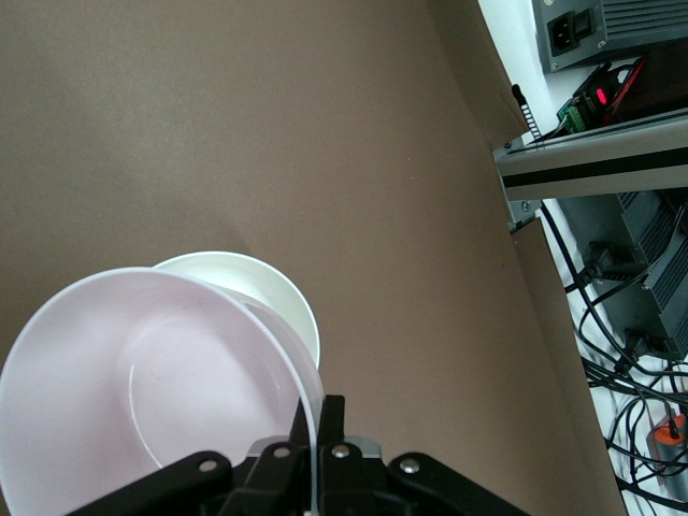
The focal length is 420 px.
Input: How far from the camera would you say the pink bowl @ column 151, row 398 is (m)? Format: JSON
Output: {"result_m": 0.186}
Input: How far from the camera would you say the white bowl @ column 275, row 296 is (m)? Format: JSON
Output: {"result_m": 0.242}
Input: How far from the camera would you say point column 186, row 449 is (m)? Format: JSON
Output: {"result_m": 0.189}
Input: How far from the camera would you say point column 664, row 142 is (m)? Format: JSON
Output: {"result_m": 0.245}
